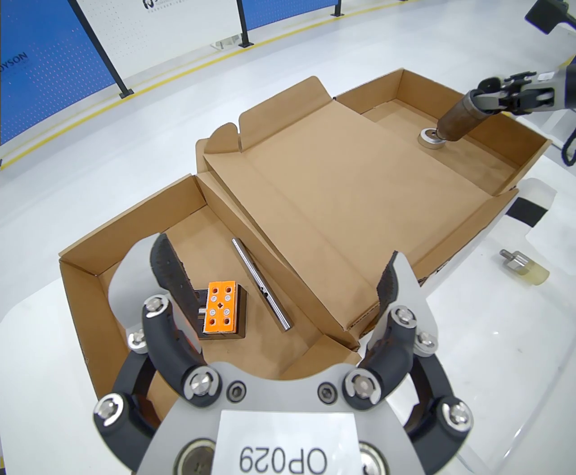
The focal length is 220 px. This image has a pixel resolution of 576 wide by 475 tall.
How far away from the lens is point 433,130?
1.354 feet

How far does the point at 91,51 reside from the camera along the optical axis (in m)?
1.808

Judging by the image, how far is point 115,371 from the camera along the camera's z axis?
0.746 feet

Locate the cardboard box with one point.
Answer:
(342, 179)

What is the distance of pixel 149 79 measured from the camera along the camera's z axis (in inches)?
89.16

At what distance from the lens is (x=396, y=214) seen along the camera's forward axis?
0.882 feet

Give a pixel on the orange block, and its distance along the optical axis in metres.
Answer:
(220, 307), 0.237 metres

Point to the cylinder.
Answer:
[458,118]

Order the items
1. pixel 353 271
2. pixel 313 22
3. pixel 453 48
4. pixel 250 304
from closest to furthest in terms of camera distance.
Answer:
pixel 353 271
pixel 250 304
pixel 453 48
pixel 313 22

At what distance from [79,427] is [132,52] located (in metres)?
3.058

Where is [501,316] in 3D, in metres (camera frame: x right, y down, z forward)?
(0.280, 0.095, 0.251)

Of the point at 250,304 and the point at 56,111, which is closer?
the point at 250,304

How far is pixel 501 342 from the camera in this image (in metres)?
0.238

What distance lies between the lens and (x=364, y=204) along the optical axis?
0.923 ft

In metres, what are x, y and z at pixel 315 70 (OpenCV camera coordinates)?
(0.360, -1.705, 2.085)

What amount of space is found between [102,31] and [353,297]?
3035 mm

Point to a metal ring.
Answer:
(431, 136)

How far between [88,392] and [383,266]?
15.44 inches

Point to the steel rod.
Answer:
(263,284)

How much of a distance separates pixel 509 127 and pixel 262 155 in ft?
1.472

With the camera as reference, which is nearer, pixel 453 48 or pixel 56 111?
pixel 56 111

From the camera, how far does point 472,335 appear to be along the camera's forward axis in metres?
0.245
